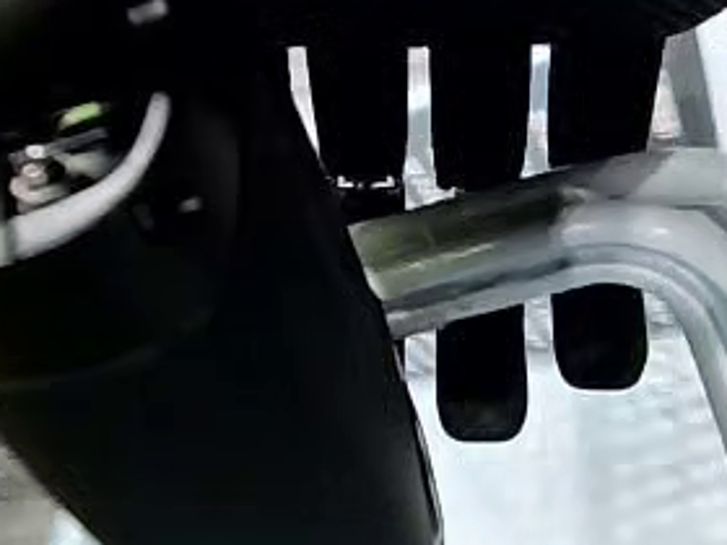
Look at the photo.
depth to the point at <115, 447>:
6.7 centimetres
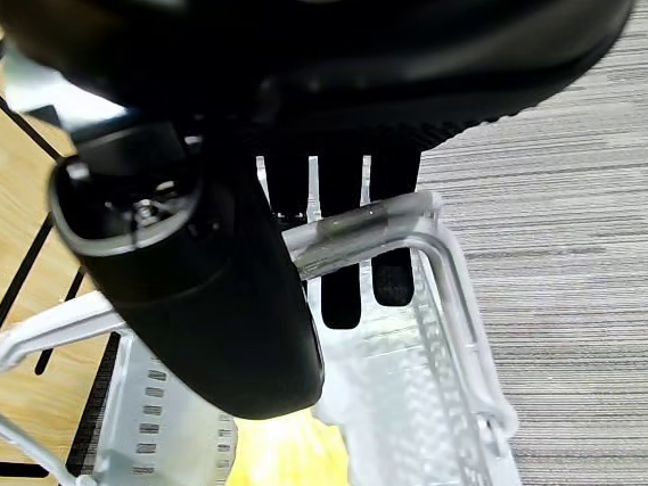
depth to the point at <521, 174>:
76.9 centimetres
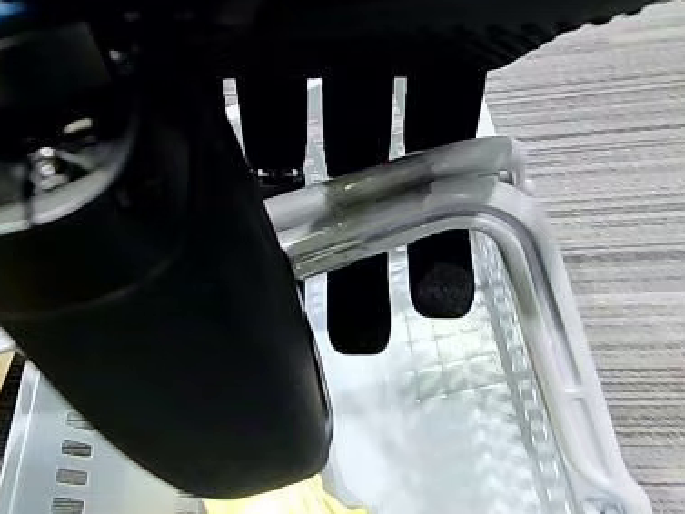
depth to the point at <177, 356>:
6.7 centimetres
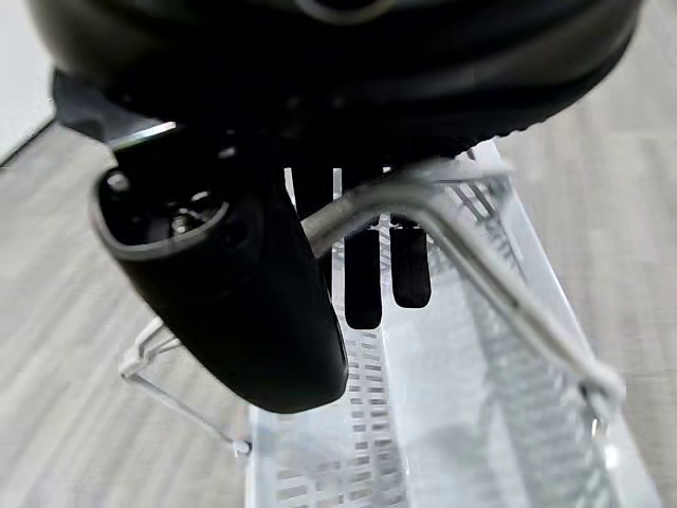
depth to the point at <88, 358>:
84.6 centimetres
